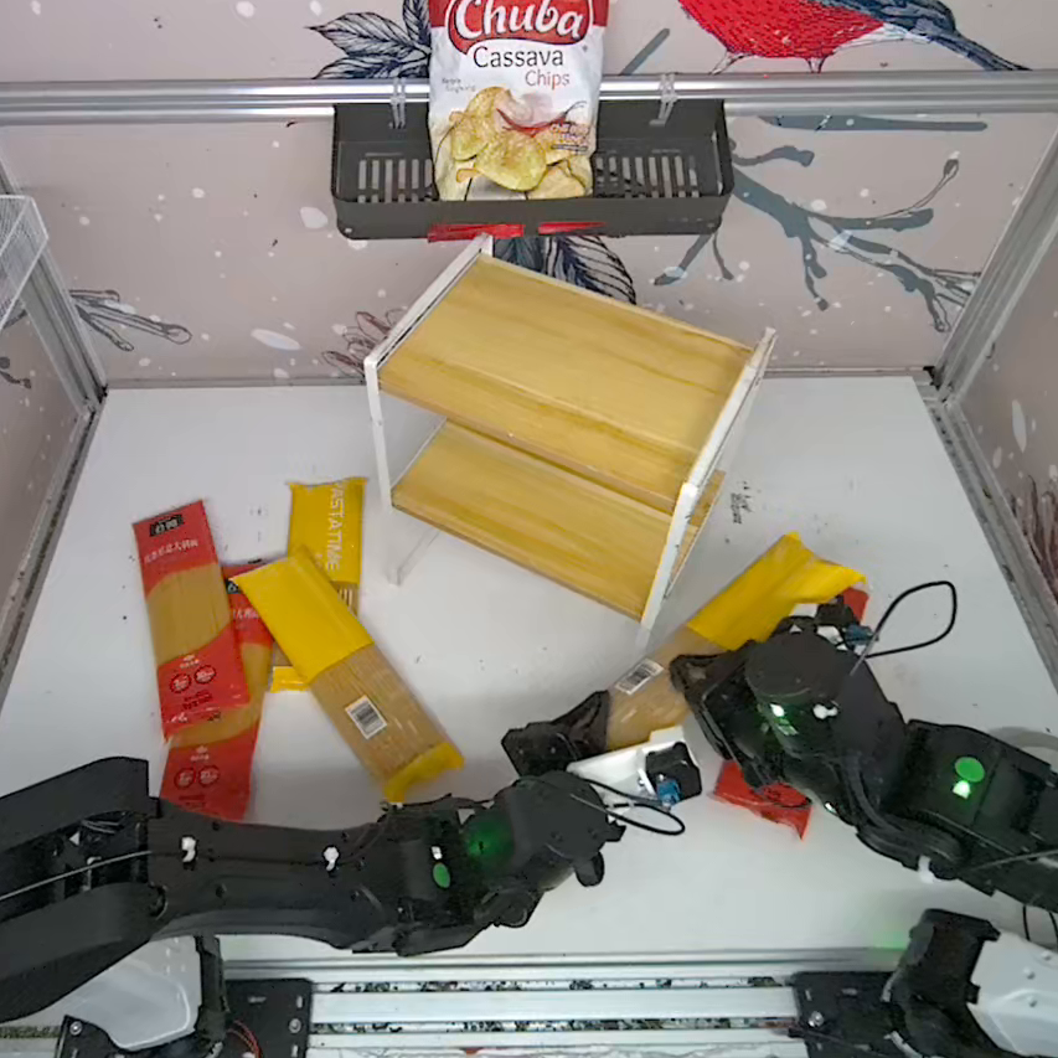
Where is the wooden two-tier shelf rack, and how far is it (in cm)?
(568, 434), 73.7 cm
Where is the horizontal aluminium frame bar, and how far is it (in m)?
(607, 87), 0.891 m
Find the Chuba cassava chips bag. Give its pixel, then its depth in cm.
(517, 29), 85.2 cm
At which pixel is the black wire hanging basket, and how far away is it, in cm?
(650, 175), 108.5 cm
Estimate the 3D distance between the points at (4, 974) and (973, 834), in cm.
50.3
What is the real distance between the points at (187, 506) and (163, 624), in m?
0.165
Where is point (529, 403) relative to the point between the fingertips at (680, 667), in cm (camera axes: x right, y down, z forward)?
-12.8, -22.3, -0.2
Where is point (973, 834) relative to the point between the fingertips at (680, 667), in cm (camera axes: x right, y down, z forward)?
10.4, 3.2, -25.9
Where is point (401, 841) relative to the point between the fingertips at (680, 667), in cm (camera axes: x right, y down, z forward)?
-22.2, 7.2, -17.6
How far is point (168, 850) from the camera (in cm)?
46.0
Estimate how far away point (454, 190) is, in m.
0.897
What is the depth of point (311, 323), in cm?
120.8
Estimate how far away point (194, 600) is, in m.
0.986
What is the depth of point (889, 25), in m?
0.925
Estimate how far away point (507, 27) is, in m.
0.852
